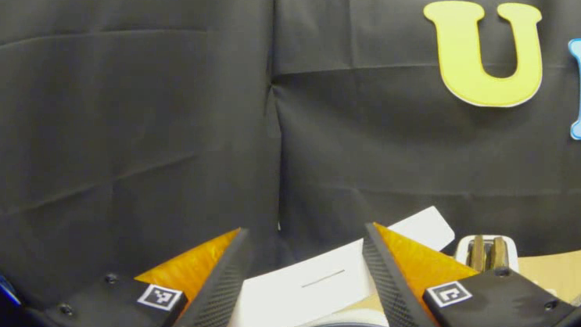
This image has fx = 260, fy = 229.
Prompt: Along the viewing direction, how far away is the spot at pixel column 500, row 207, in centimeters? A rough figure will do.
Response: 52cm.

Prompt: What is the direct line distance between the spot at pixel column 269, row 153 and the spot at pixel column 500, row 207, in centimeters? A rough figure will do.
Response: 77cm.

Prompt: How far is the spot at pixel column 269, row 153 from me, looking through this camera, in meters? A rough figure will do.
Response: 0.87m.

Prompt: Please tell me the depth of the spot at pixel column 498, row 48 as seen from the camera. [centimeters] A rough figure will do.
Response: 40cm.

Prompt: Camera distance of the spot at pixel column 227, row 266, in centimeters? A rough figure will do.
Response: 11cm.

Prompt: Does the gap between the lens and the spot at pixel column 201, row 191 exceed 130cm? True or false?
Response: False.

